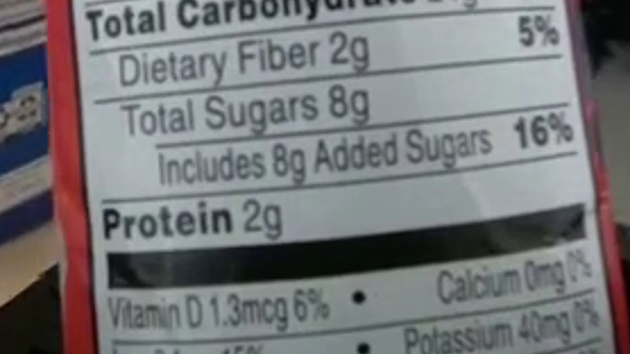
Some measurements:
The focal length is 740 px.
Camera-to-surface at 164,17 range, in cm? 5.9
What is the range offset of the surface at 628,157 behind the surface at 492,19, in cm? 203.1
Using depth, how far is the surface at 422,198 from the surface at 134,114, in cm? 2.4
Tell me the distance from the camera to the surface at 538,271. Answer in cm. 6.2
